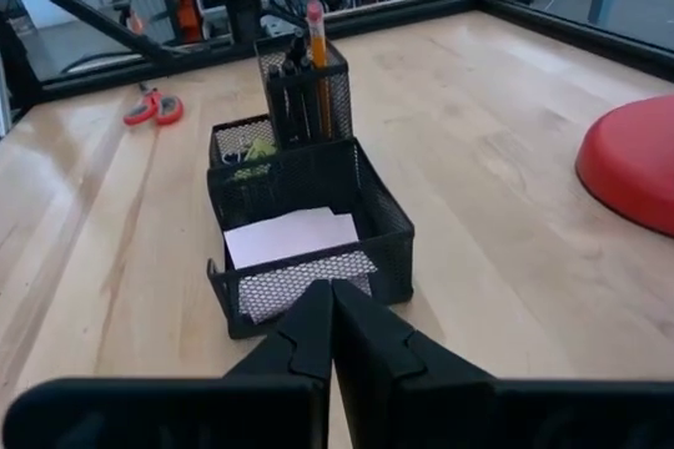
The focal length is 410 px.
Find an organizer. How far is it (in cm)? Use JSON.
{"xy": [330, 76], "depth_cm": 24.3}
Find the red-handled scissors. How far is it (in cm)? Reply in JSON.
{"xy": [160, 106], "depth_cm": 49.6}
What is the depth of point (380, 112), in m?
0.406
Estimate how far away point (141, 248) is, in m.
0.299
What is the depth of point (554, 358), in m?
0.185
